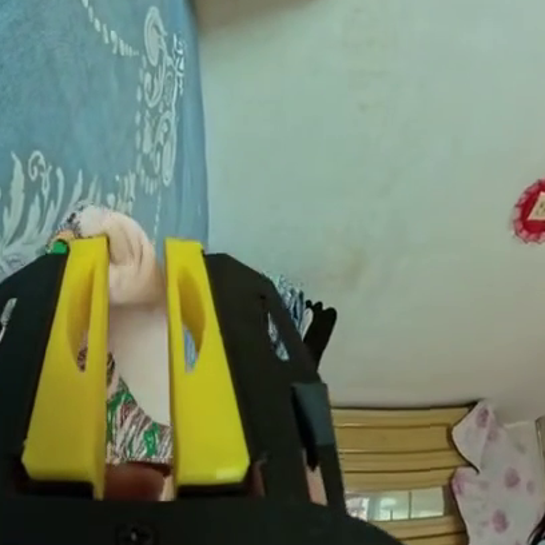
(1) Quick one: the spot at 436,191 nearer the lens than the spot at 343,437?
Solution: yes
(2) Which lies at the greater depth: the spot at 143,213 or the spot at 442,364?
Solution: the spot at 442,364
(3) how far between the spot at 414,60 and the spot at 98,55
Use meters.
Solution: ~0.733 m
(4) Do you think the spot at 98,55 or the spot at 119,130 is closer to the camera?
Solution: the spot at 98,55
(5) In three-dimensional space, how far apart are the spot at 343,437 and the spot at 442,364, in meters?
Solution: ~0.643 m
